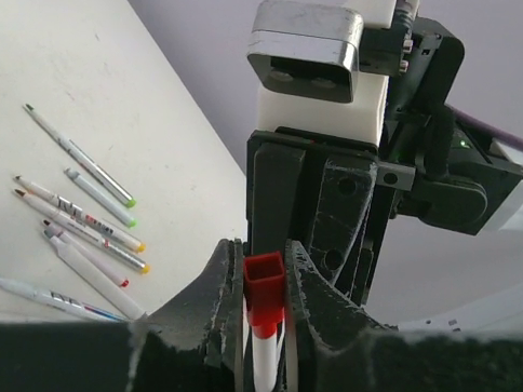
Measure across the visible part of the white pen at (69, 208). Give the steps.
Actual size: about 12.7 cm
Opposite edges: (14, 178), (142, 249)
Size in the image = sqrt((142 - 14)^2 + (249 - 178)^2) = 146 px
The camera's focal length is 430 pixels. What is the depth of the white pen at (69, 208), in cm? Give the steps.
Depth = focal length * actual size / size in the image = 430 * 12.7 / 146 = 37.4 cm
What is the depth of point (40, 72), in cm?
42.8
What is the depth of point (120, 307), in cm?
35.5
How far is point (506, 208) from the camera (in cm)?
29.3
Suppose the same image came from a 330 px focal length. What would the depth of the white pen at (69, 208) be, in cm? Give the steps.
Depth = focal length * actual size / size in the image = 330 * 12.7 / 146 = 28.7 cm
